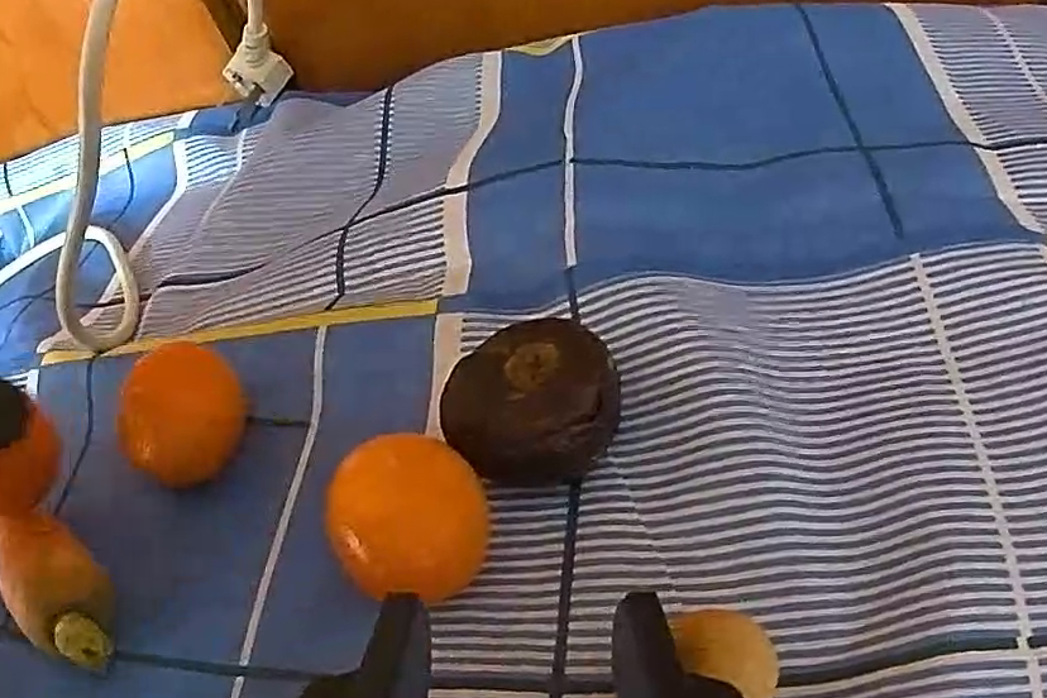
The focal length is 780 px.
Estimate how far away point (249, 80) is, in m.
0.323
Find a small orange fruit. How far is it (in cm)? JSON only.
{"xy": [406, 503], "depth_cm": 15.4}
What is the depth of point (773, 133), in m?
0.225
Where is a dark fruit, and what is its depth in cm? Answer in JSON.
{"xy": [532, 406], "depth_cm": 16.8}
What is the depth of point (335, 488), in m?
0.163
